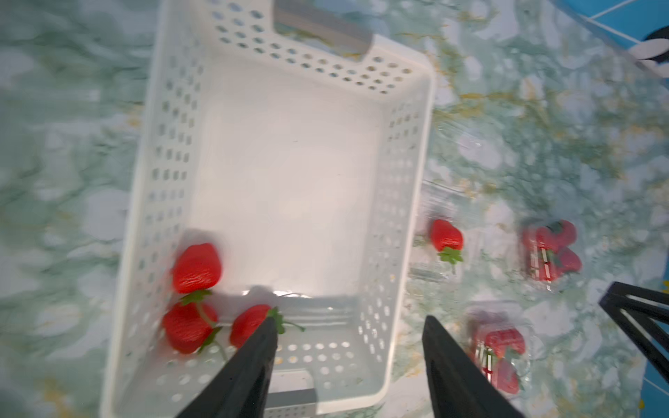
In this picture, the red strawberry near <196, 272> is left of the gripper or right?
left

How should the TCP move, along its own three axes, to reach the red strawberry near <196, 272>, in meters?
left by 0.142, down by 0.073 and forward by 0.106

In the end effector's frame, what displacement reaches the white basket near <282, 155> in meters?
left by 0.070, up by 0.008 and forward by 0.191

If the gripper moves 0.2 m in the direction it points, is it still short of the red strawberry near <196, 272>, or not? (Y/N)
N

